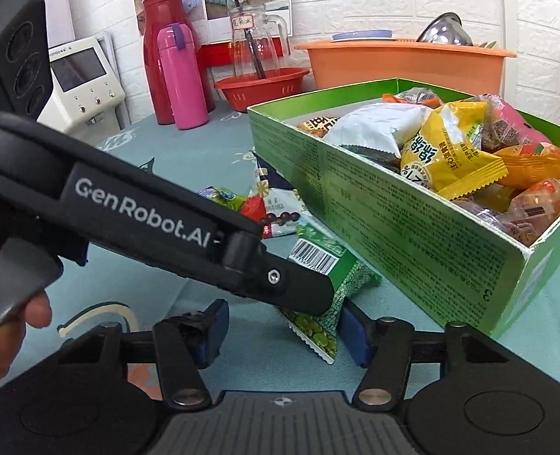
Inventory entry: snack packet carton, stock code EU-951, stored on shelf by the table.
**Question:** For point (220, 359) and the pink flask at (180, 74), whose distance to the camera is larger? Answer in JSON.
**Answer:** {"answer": "pink flask at (180, 74)"}

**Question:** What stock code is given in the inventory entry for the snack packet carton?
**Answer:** EU-951

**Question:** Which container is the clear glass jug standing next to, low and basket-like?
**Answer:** A red basket

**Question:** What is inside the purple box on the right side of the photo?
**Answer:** The box on the right is green, not purple, and it holds wrapped snack packets.

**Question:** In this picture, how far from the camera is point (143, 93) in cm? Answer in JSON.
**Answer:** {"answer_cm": 71.0}

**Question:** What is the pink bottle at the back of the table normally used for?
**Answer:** It is normally used for carrying and holding drinks.

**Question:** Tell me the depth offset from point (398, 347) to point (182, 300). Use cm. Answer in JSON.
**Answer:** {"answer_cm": 11.3}

